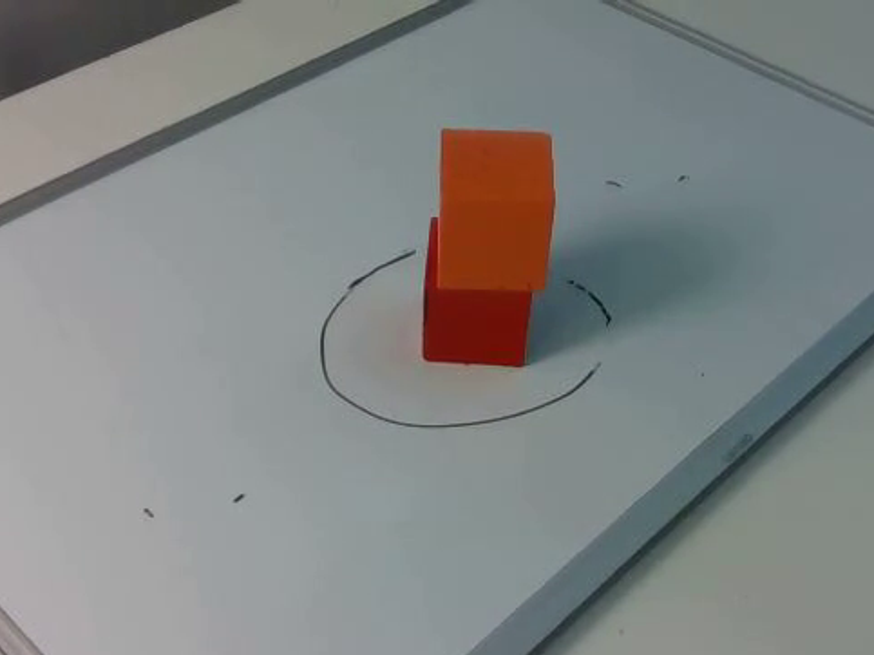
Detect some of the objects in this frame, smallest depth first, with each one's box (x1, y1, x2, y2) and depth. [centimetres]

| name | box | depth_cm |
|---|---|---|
| orange cube | [438, 130, 556, 293] | 47.4 |
| red cube | [423, 219, 532, 367] | 52.4 |

